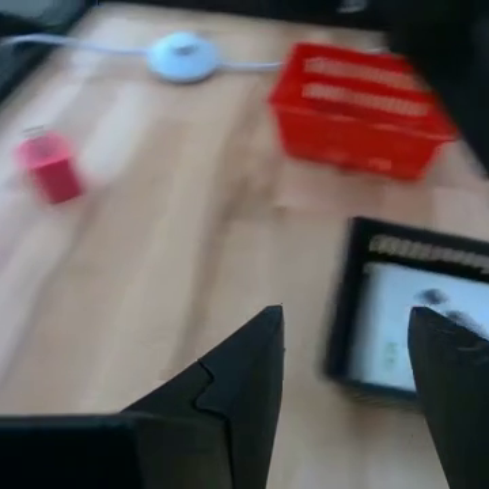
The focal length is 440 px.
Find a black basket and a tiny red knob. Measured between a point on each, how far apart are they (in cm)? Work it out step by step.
Black basket: pixel (337, 313), depth ≈ 24.6 cm
Tiny red knob: pixel (49, 166), depth ≈ 31.9 cm
Gap in the image plane ≈ 22.7 cm
Depth gap = 31.9 − 24.6 = 7.3 cm
Distance = √(gap in the image plane² + depth gap²) = √(22.7² + 7.3²) = 23.8 cm
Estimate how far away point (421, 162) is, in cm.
36.9
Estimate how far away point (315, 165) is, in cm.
39.3
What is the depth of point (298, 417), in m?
0.26
